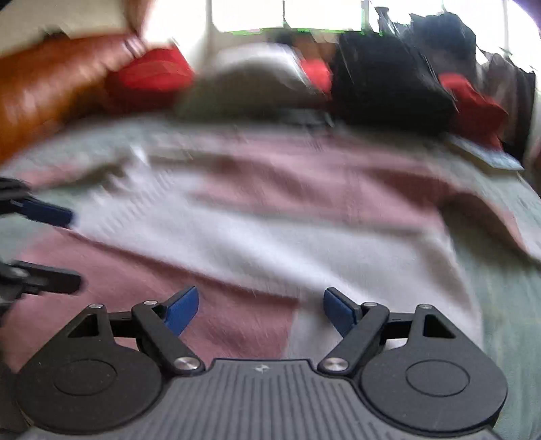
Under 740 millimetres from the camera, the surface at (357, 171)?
Yes
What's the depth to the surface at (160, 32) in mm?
1375 millimetres
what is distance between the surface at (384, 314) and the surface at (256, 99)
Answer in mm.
683 millimetres
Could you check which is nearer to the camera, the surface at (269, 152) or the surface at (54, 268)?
The surface at (54, 268)
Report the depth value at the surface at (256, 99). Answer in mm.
631 millimetres
